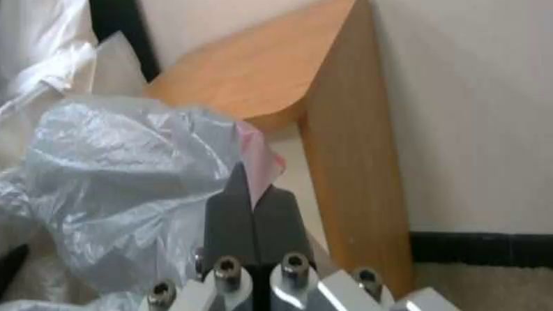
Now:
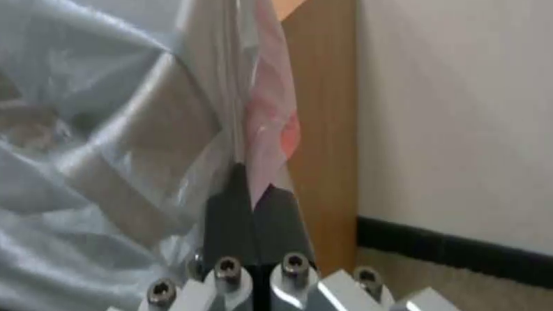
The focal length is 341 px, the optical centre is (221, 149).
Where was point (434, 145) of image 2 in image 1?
[482, 146]
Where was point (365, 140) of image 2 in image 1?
[405, 155]
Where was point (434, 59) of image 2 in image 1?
[468, 60]
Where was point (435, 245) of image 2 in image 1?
[502, 248]
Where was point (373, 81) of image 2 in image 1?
[405, 96]
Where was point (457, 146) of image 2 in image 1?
[510, 142]
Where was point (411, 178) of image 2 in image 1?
[462, 184]
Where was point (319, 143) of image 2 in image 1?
[360, 184]
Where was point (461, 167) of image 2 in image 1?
[517, 163]
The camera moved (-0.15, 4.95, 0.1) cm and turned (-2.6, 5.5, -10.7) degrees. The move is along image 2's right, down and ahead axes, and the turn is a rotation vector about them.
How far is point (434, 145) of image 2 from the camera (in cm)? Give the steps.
Match in image 1: (482, 146)
Lens distortion: small
Without the rotation = (482, 146) rotated by (2.6, -5.5, 10.7) degrees = (431, 174)
Shift in y = 174 - 145 = 29 px
Pixels from centre = 174 - 149 = 25 px
Depth = (focal length * move down - pixels from centre * move ahead) / shift = (341 * 4.95 - 25 * 0.1) / 29 = (1687.95 - 2.5) / 29 = 1685.45 / 29 = 58.1 cm
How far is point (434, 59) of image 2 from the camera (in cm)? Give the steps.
Match in image 1: (468, 60)
Lens distortion: small, but non-square pixels can throw off triangulation
Depth by eye: about 53.4 cm
